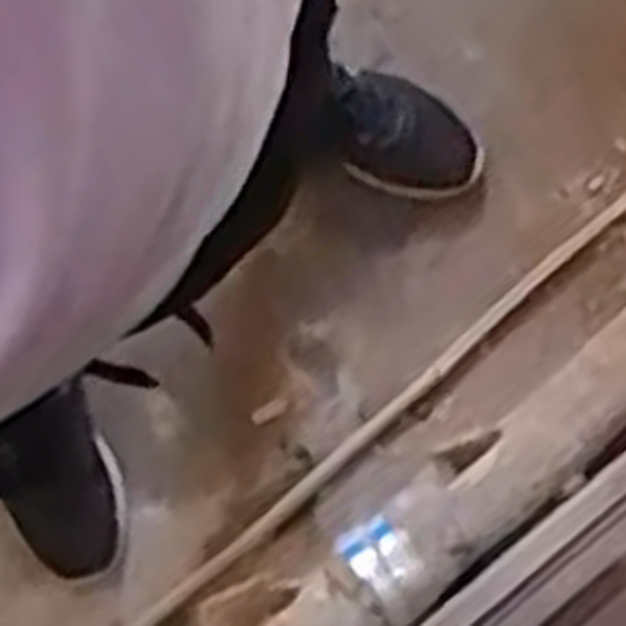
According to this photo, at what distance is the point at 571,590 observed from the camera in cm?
144.2

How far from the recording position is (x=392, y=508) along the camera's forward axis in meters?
1.518

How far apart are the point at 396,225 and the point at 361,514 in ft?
1.046

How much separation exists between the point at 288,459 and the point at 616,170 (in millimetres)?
489

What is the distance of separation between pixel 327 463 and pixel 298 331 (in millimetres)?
148

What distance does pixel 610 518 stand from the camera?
1448 millimetres

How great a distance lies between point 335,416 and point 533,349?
223 mm

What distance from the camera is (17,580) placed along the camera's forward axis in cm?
155.2

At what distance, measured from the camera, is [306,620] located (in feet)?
4.939

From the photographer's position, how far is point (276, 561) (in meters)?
1.529

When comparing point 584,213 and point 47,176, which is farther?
point 584,213

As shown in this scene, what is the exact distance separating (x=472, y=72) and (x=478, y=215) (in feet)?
0.554

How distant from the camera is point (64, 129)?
0.389 m

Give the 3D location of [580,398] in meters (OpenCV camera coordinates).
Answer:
(0.276, 0.089, 1.503)

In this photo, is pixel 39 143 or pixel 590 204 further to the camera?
pixel 590 204

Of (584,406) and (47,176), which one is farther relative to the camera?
(584,406)

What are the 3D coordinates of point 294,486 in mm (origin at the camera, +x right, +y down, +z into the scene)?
(-18, 181, 1560)

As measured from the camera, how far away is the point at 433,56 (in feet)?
5.369

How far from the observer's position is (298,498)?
1.557 m

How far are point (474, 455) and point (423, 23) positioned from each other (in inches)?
19.30

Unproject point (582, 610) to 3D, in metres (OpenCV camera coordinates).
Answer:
(0.262, 0.289, 1.429)
